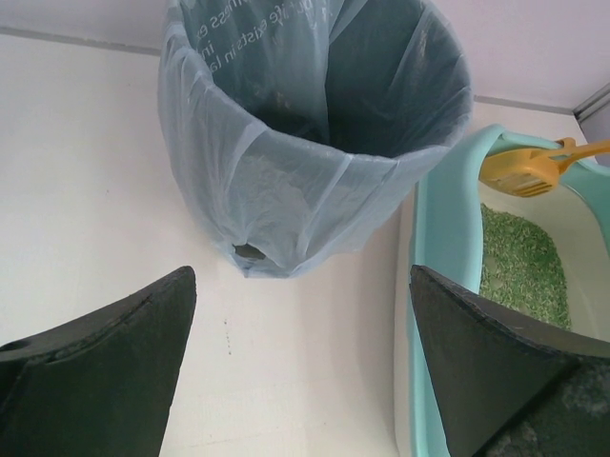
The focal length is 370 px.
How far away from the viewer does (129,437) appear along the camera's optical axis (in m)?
0.093

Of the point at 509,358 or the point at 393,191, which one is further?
the point at 393,191

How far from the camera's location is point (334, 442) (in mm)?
412

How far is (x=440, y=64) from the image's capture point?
323mm

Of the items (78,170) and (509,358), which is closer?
(509,358)

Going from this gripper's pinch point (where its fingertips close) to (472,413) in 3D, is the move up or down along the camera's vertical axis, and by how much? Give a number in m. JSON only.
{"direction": "down", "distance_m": 0.030}

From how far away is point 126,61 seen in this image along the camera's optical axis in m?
0.545

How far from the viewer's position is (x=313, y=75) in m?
0.390

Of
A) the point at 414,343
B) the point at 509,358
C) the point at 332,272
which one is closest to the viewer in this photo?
the point at 509,358

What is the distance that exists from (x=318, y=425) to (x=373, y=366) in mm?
97

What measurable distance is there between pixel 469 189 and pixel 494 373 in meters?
0.371

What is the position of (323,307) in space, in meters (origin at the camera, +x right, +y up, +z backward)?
(0.020, -0.101, -0.474)

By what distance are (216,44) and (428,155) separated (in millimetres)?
217

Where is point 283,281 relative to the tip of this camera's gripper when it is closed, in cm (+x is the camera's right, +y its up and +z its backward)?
(-2.9, -4.8, -32.5)

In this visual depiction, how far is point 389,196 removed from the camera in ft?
0.865

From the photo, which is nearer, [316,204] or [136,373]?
[136,373]

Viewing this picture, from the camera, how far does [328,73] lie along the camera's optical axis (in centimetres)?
40.5

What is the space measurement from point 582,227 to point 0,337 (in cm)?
76.7

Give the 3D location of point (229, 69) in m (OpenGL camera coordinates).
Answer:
(-0.076, 0.155, -0.359)

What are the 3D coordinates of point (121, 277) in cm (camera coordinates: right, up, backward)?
(-21.2, -5.5, -41.9)

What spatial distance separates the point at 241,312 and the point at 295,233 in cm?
18.5

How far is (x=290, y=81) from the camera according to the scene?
1.312ft

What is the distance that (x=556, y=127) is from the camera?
80.5cm

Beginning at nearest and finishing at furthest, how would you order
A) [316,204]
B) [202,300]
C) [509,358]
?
1. [509,358]
2. [316,204]
3. [202,300]

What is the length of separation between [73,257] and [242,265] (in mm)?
191

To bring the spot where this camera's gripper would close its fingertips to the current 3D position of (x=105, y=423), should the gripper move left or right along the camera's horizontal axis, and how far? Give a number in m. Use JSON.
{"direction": "left", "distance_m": 0.043}

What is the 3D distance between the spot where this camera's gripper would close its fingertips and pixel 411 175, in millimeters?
136
